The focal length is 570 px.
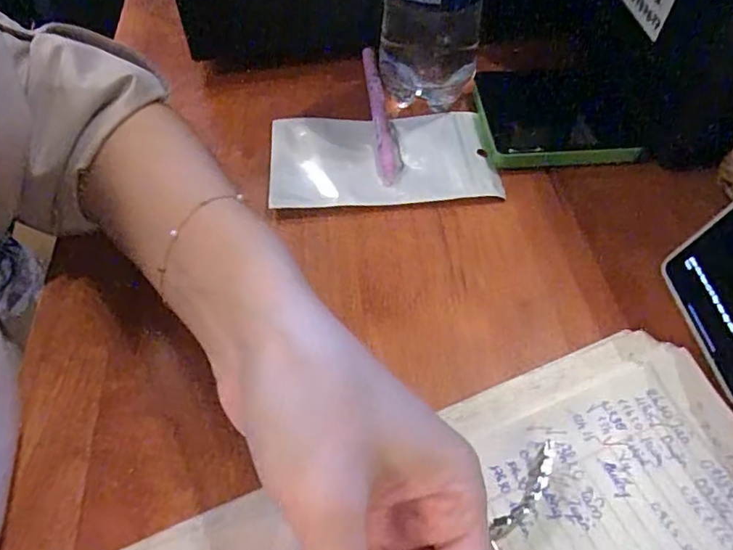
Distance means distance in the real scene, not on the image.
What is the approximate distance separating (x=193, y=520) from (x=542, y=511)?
5.33 inches

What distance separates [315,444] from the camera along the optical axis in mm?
155

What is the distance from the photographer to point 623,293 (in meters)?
0.294

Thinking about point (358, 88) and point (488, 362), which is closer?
point (488, 362)

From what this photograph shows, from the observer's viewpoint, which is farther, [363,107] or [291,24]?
[291,24]

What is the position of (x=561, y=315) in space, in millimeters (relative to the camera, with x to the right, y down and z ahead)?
(98, 20, 288)

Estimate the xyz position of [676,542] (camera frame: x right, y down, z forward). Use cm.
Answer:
(11.3, 9.7, 21.5)

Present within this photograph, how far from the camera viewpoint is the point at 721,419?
24.2cm

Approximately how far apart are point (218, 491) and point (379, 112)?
24.8 centimetres

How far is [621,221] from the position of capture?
32.3cm

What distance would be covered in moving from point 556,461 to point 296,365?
0.130 meters

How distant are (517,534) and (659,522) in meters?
0.053

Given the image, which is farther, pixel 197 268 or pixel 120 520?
pixel 120 520

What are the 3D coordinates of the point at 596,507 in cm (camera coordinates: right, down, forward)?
(8.9, 8.9, 22.7)

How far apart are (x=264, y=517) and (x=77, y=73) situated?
21.0 cm

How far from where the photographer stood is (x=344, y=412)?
162 mm

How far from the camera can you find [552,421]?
247 millimetres

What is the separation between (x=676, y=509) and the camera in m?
0.223

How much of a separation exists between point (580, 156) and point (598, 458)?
188 mm

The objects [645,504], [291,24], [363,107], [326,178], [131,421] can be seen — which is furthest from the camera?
[291,24]

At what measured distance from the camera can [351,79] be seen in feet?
1.291

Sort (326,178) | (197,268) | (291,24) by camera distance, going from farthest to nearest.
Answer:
(291,24) → (326,178) → (197,268)

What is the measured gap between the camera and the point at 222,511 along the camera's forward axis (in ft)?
0.761
